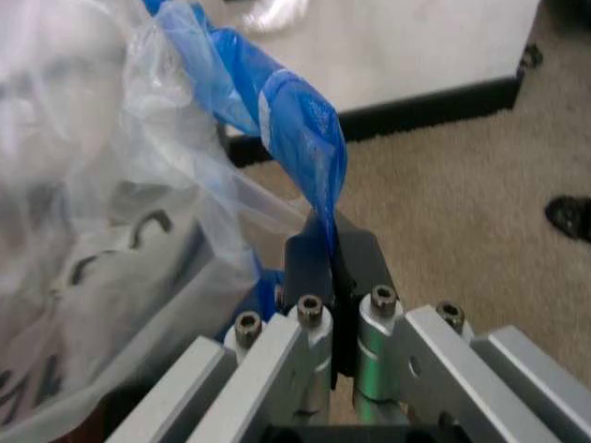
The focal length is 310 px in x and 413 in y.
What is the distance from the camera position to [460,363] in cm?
6.6

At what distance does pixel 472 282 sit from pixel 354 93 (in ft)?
0.883

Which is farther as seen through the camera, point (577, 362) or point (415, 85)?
point (415, 85)

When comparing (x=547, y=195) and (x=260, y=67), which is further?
(x=547, y=195)

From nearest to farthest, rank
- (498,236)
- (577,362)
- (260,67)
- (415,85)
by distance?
1. (260,67)
2. (577,362)
3. (498,236)
4. (415,85)

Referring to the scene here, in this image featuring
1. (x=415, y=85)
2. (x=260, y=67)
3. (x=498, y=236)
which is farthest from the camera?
(x=415, y=85)

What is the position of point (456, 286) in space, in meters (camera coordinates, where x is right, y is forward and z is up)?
(0.198, 0.377, -0.060)

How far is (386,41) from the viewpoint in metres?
0.447

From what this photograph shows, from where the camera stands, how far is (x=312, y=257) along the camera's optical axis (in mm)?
108

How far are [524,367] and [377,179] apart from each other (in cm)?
43.8

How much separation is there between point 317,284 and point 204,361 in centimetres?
3.9

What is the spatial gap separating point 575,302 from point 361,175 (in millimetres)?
288

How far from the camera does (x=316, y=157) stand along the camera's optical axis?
0.110 m

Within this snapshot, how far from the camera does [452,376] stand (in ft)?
0.211

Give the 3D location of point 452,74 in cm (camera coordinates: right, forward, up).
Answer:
(25.1, 48.8, 17.6)

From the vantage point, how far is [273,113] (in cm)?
11.8

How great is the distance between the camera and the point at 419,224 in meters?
0.435

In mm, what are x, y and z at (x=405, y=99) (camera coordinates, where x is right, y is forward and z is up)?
(180, 505, 150)

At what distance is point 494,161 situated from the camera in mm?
470

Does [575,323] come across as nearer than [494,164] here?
Yes

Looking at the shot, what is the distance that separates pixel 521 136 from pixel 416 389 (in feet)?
1.791

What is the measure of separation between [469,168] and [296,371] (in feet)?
1.598

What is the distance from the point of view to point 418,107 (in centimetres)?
51.0
